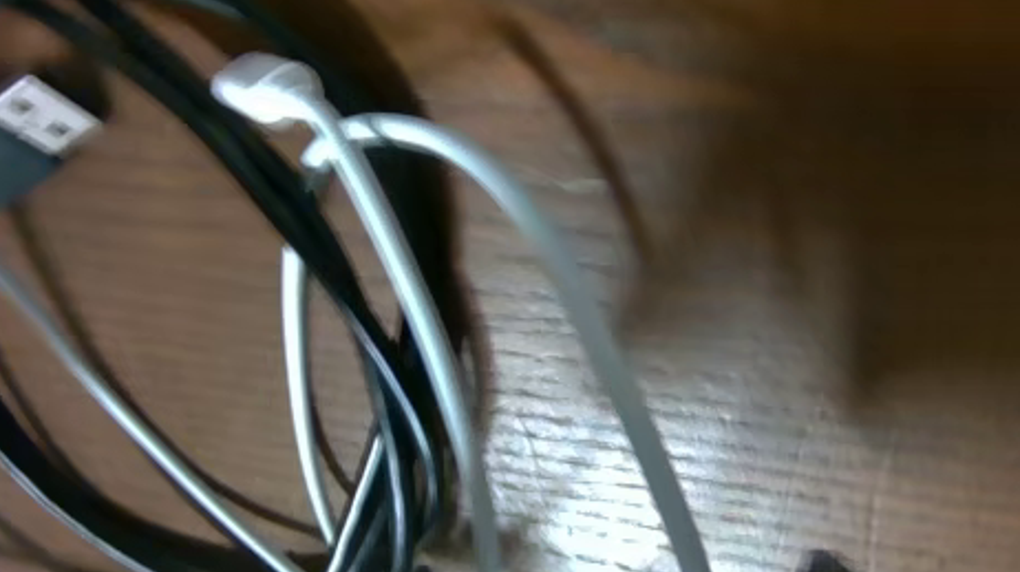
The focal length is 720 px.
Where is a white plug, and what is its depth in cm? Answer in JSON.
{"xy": [266, 85], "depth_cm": 10.5}
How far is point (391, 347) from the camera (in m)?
0.12
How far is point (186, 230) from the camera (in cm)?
13.3
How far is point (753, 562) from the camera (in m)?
0.13
